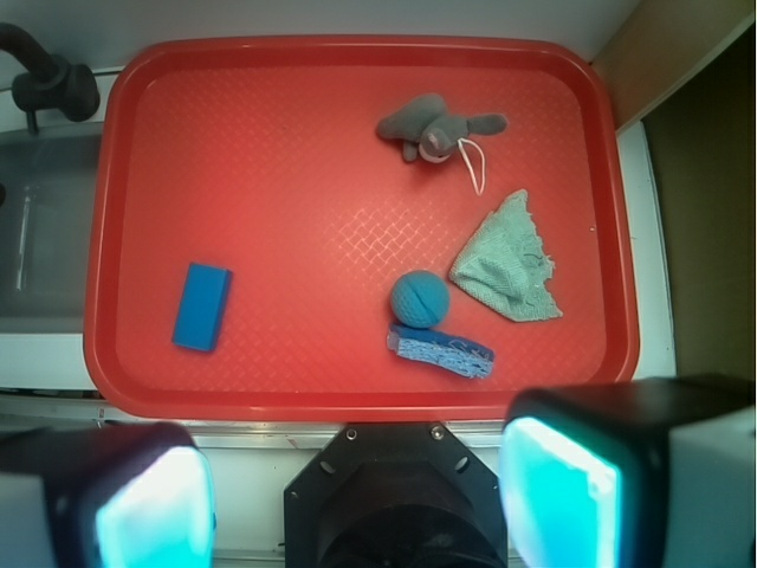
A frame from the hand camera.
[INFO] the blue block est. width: 3.2 cm.
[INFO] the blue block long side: 6.2 cm.
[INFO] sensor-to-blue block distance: 28.4 cm.
